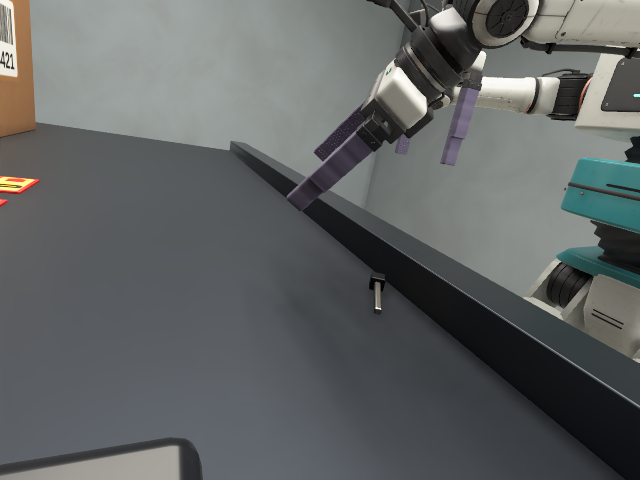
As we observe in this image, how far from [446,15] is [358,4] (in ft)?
9.295

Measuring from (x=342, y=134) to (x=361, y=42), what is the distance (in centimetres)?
271.1

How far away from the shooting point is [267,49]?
2584 mm

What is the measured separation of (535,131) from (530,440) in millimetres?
1962

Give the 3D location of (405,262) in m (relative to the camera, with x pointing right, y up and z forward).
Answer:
(0.107, -0.028, 0.452)

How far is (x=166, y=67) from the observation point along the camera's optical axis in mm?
2396

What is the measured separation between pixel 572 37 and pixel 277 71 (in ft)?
8.553

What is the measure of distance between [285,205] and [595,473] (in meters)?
0.683

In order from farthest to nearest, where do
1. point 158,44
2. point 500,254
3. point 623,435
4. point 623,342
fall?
1. point 158,44
2. point 500,254
3. point 623,342
4. point 623,435

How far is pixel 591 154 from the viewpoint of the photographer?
1581 millimetres

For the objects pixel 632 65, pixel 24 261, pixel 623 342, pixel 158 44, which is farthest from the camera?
pixel 158 44

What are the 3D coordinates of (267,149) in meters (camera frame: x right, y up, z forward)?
(-0.412, 0.711, 2.826)

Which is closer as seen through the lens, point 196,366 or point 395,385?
point 196,366

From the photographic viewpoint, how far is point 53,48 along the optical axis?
2.154 metres

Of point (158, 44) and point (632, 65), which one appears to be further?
point (158, 44)

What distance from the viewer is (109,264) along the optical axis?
391 mm

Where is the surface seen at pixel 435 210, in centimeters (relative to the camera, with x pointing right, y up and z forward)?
(79.2, 20.2, 246.6)

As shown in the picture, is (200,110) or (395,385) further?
(200,110)

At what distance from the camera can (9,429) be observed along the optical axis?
7.52 inches

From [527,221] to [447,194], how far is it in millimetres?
608

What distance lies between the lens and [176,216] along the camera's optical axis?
0.597 meters

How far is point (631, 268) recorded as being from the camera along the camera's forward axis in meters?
0.755

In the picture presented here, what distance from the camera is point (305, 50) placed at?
268.1 centimetres
